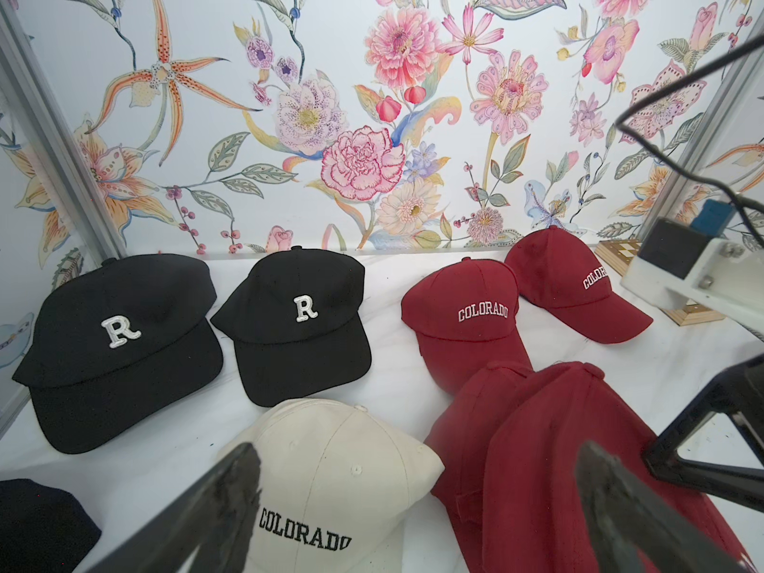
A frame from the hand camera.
Right or left: which way to slide the gripper toward the dark red cap at <535, 532>? right
Right or left: which way to slide the gripper toward the black cap at <287, 317>? left
Would moving the gripper 65 cm in its pointing direction leave it still before the black cap at <287, 317>? no
Robot, how far forward along the gripper's pointing direction is the dark red cap at <535, 532> from your fingertips (centimeters)? 4.8 cm
how far up or down should you move the gripper, in its own frame, to line up on the dark red cap at <535, 532> (centimeters)? 13.2 cm down
